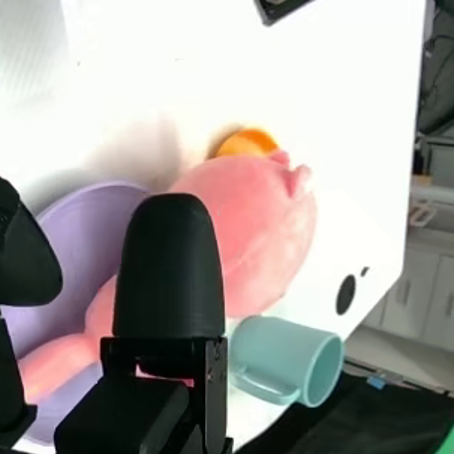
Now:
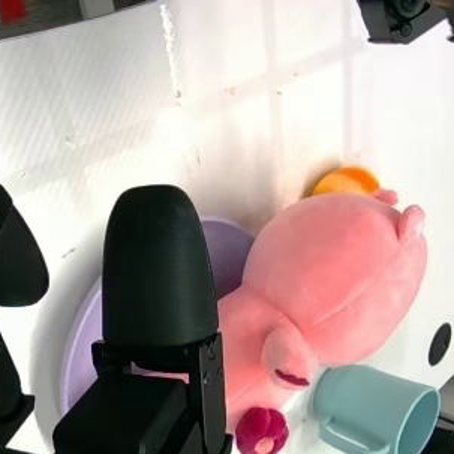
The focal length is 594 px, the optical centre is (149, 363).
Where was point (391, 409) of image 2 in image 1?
[299, 356]
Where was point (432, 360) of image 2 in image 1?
[339, 309]
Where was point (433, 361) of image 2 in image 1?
[340, 311]
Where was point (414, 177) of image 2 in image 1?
[312, 137]
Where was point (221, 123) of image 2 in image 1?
[123, 91]
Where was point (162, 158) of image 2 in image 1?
[68, 125]
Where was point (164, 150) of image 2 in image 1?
[69, 118]
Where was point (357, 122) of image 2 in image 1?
[254, 86]
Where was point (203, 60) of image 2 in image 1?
[101, 30]
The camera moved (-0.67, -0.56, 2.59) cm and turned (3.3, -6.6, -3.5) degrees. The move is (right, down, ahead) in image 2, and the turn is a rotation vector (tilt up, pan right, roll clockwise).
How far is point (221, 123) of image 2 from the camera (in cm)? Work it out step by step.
Match in image 1: (123, 91)
Lens distortion: small
Without the rotation = (123, 91) rotated by (-3.3, 6.6, 3.5) degrees = (207, 132)
Shift in x = 207 - 221 = -14 px
Pixels from centre = 207 - 149 = 58 px
Depth = (focal length * move right - pixels from centre * move ahead) / shift = (594 * (-0.67) - 58 * 2.59) / (-14) = (-397.98 - 150.22) / (-14) = -548.2 / (-14) = 39.2 cm
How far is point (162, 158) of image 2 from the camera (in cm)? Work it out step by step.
Match in image 1: (68, 125)
Lens distortion: small
Without the rotation = (68, 125) rotated by (-3.3, 6.6, 3.5) degrees = (151, 163)
Shift in x = 151 - 162 = -11 px
Pixels from centre = 151 - 149 = 2 px
Depth = (focal length * move right - pixels from centre * move ahead) / shift = (594 * (-0.67) - 2 * 2.59) / (-11) = (-397.98 - 5.18) / (-11) = -403.16 / (-11) = 36.7 cm
